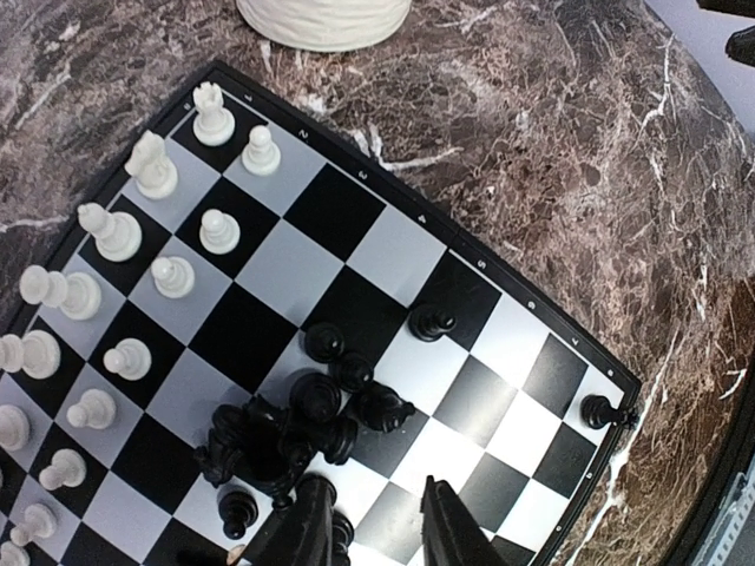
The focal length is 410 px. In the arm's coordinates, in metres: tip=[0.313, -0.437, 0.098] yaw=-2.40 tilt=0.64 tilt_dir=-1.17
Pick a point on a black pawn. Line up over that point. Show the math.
Black pawn: pixel (237, 507)
Where the gripper would land: (344, 455)
Error right in the image ≈ -0.042 m
Error up in the image ≈ -0.022 m
Image right, in the arm's axes = (cos(yaw), sin(yaw)) = (cos(-2.40), sin(-2.40)) = (-0.737, -0.675)
Image up, in the arm's axes = (-sin(yaw), cos(yaw)) = (0.675, -0.737)
Move = error right × image right + error up × image up = -0.042 × (-0.737, -0.675) + (-0.022) × (0.675, -0.737) = (0.016, 0.045) m
New position = tip + move = (0.313, -0.437) + (0.016, 0.045) = (0.329, -0.392) m
Length of the move = √(0.016² + 0.045²) = 0.048 m
Lined up before moving (within 0.02 m)? 0.048 ≥ 0.02, so no
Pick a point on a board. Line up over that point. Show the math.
Board: pixel (342, 247)
Where the gripper would land: (344, 455)
Error right in the image ≈ 0.001 m
Error up in the image ≈ 0.080 m
Image right, in the arm's axes = (cos(yaw), sin(yaw)) = (cos(-2.40), sin(-2.40)) = (-0.737, -0.675)
Image up, in the arm's axes = (-sin(yaw), cos(yaw)) = (0.675, -0.737)
Move = error right × image right + error up × image up = 0.001 × (-0.737, -0.675) + 0.080 × (0.675, -0.737) = (0.053, -0.060) m
New position = tip + move = (0.313, -0.437) + (0.053, -0.060) = (0.366, -0.497) m
Length of the move = √(0.053² + (-0.060)²) = 0.080 m
Lined up before moving (within 0.02 m)? 0.080 ≥ 0.02, so no
